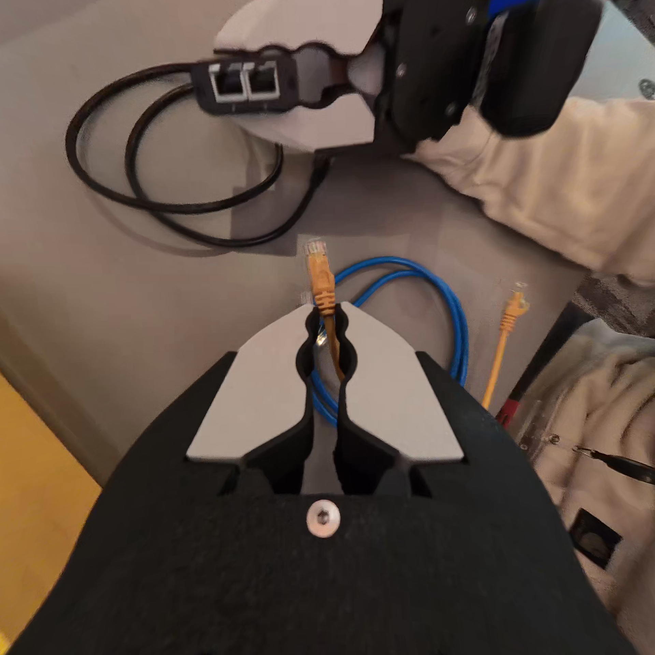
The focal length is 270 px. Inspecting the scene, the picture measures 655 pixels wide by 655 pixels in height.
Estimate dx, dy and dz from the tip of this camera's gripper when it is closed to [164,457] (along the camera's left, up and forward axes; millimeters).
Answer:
(36, -39, -81)

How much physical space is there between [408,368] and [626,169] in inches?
12.45

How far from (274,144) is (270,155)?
1.2 centimetres

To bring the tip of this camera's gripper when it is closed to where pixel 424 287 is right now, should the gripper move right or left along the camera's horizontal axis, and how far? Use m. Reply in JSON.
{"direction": "right", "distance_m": 0.092}

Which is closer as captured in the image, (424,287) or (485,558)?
(485,558)

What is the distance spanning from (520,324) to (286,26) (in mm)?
292

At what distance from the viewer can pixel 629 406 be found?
29.8 cm

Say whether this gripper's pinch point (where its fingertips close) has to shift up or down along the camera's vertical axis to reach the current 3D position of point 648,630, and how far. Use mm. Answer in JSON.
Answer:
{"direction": "down", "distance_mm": 245}

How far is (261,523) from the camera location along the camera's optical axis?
0.158ft

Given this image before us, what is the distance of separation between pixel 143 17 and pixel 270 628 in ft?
1.339

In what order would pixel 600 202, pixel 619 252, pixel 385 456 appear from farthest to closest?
pixel 619 252 → pixel 600 202 → pixel 385 456

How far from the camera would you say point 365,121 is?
0.585ft

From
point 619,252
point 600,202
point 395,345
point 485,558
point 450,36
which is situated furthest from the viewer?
point 619,252

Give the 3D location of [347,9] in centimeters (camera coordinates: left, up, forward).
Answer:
(-1.0, 16.5, 14.2)

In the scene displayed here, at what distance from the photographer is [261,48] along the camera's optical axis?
0.480ft

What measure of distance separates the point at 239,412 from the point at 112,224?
224 millimetres

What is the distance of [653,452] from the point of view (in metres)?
0.270

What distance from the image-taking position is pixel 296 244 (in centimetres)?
24.0

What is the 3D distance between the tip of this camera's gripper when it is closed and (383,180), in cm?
19.0

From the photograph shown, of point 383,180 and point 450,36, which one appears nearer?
point 450,36

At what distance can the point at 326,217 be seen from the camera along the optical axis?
25.0 centimetres

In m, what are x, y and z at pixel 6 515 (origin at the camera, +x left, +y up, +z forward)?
(0.139, -0.081, 0.119)

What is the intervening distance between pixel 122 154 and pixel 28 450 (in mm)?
220

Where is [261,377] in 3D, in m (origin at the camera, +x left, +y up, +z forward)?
(0.020, -0.015, 0.084)

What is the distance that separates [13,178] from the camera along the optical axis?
0.204m

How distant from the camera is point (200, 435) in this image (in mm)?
67

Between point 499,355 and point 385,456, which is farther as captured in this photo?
point 499,355
